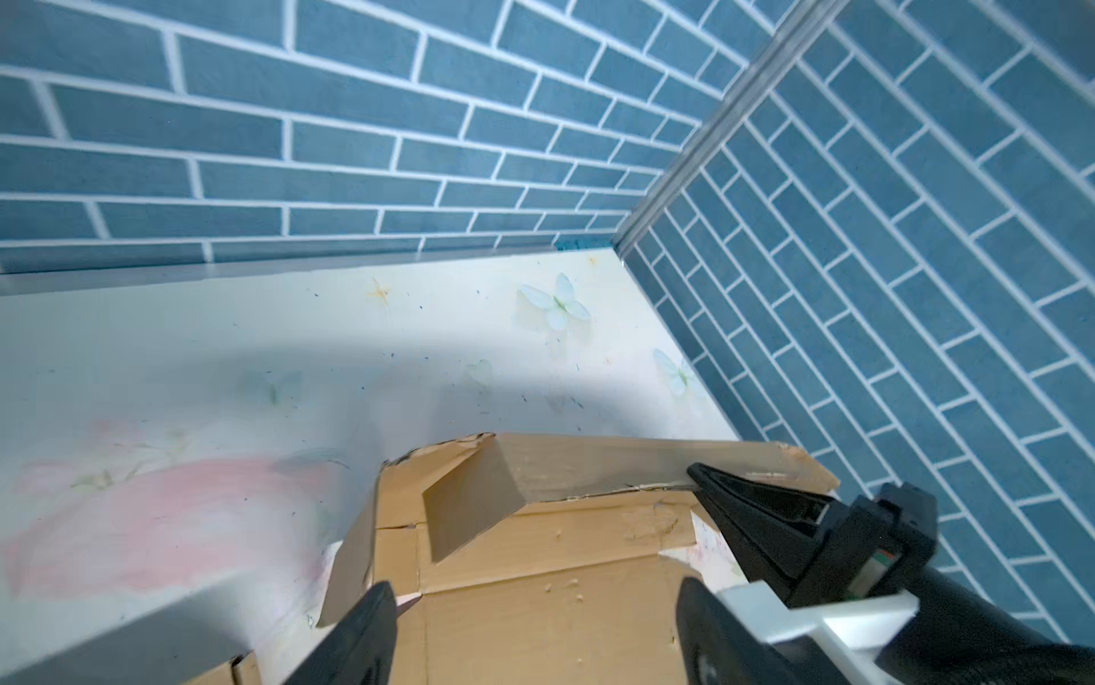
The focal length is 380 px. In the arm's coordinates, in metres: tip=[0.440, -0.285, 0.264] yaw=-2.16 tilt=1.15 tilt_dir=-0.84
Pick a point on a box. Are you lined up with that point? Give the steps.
Box: pixel (542, 595)
Spot straight below the gripper: (354, 647)
Offset right in the picture: about 0.146 m
Offset up in the picture: about 0.036 m
Picture right, in the arm's axes = (cos(yaw), sin(yaw)) = (cos(-2.16), sin(-2.16)) = (-0.556, -0.831)
Picture up, in the arm's axes = (-sin(yaw), cos(yaw)) = (0.831, -0.556)
Move = offset right * picture right + offset up * picture up = 0.146 * (-0.556, -0.831) + 0.036 * (0.831, -0.556) = (-0.051, -0.141) m
Goal = tip + move = (0.440, -0.285) + (-0.051, -0.141) = (0.389, -0.426) m
Length of the move = sqrt((-0.051)^2 + (-0.141)^2) = 0.150 m
Lined up (within 0.02 m)? 0.150 >= 0.02, so no
